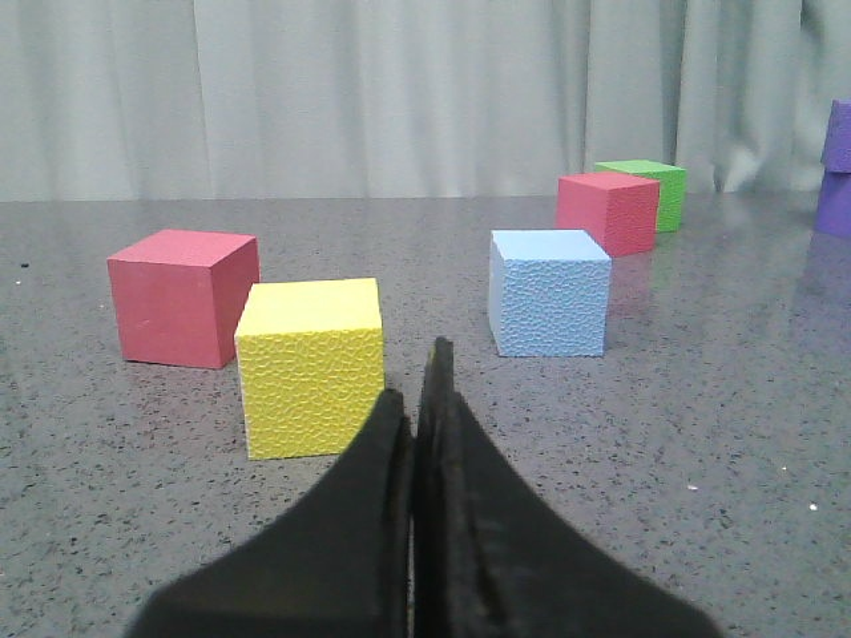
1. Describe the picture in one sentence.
A dark pointed gripper faces several colored blocks, including red, yellow, light blue, green and purple ones, on a dark speckled surface with a pale curtain behind.
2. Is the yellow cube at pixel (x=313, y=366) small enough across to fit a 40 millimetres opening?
nope
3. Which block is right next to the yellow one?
A red block
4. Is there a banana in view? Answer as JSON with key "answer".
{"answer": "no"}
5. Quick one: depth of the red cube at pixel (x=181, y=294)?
350 millimetres
